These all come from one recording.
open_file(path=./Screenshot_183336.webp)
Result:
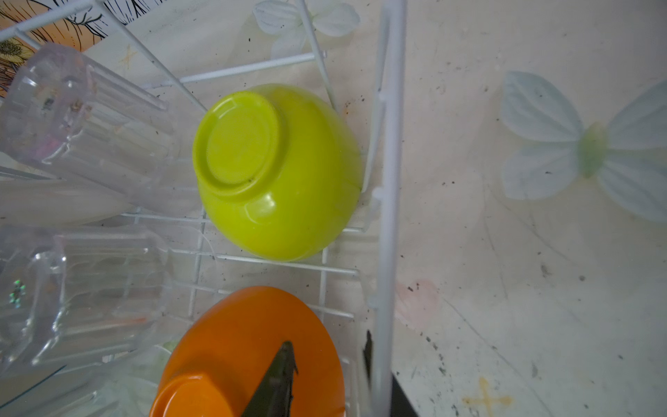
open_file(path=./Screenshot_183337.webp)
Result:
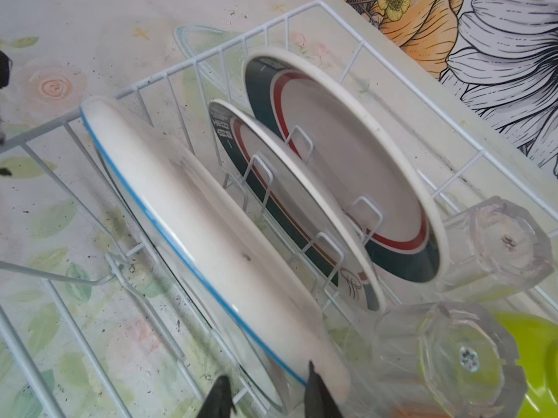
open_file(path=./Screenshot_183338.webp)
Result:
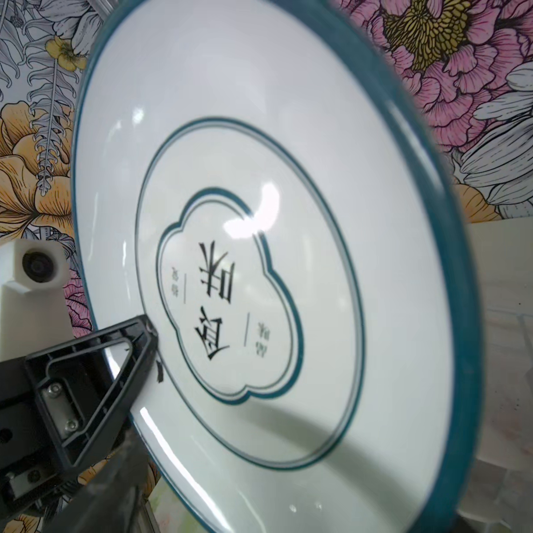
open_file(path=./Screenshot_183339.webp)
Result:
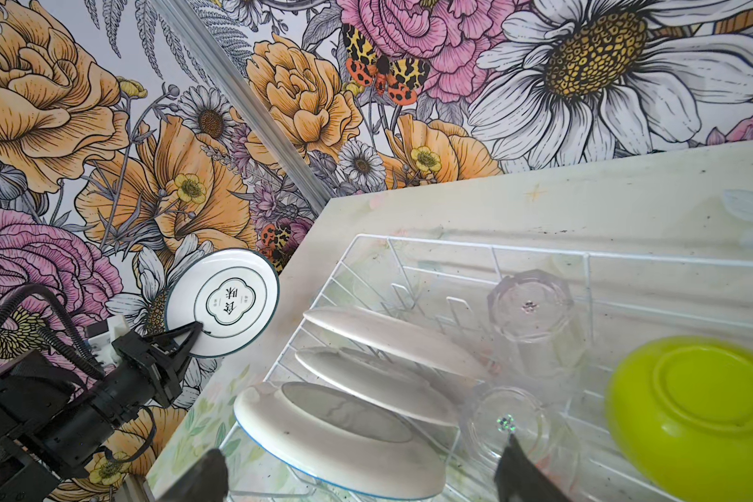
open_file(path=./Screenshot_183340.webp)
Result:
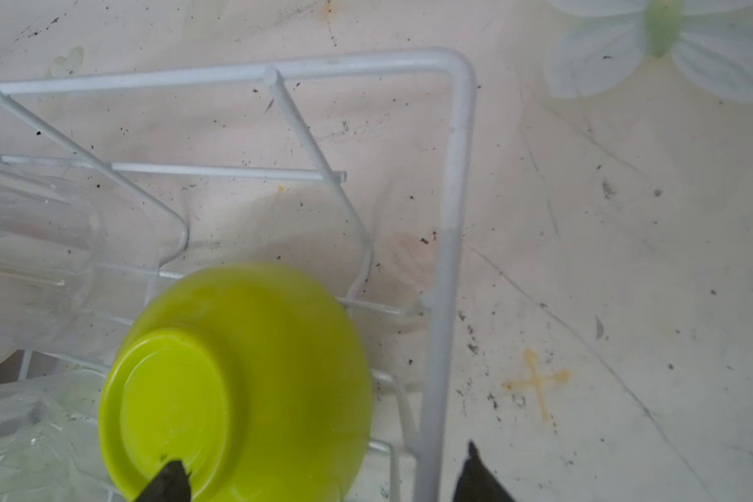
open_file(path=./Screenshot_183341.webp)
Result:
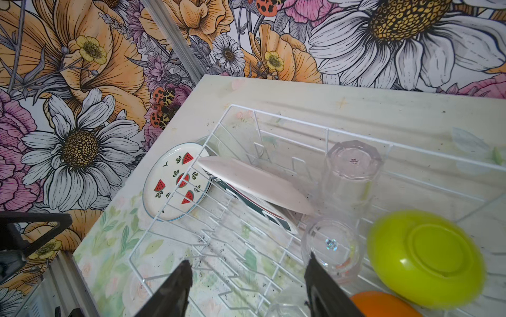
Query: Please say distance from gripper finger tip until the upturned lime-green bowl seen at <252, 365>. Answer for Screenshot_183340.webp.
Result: 4.9 centimetres
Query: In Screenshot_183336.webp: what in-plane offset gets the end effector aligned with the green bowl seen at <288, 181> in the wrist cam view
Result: 1.6 centimetres to the left / 5.4 centimetres up
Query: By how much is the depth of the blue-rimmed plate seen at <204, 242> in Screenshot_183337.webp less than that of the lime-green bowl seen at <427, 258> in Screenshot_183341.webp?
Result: 10.7 centimetres
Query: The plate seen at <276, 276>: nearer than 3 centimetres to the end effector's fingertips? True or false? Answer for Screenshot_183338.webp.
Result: False
